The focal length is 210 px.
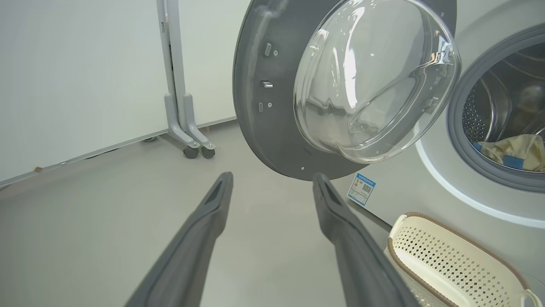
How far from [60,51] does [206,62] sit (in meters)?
0.498

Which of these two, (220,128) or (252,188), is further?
(220,128)

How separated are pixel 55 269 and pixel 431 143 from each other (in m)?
1.016

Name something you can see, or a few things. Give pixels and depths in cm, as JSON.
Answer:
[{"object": "cream basket", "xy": [447, 264], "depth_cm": 54.5}, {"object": "grey wheeled stand", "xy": [183, 106], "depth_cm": 96.5}, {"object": "washing machine door", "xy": [340, 85], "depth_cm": 31.6}]

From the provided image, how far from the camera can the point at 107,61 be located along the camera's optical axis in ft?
2.366

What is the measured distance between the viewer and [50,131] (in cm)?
72.0

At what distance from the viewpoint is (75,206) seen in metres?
0.661

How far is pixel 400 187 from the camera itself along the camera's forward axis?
23.95 inches

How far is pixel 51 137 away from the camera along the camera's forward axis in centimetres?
73.0

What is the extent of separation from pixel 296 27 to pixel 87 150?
98.8 cm

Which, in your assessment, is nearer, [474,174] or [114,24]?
[474,174]

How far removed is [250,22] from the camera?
27.2 centimetres

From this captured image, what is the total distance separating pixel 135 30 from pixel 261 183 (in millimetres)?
731

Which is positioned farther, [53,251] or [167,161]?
[167,161]

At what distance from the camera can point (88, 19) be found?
633mm

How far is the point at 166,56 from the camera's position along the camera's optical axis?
2.760ft

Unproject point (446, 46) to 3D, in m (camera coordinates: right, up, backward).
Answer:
(0.264, 0.155, -0.305)

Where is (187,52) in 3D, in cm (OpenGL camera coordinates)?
(-35.9, 40.3, -86.7)
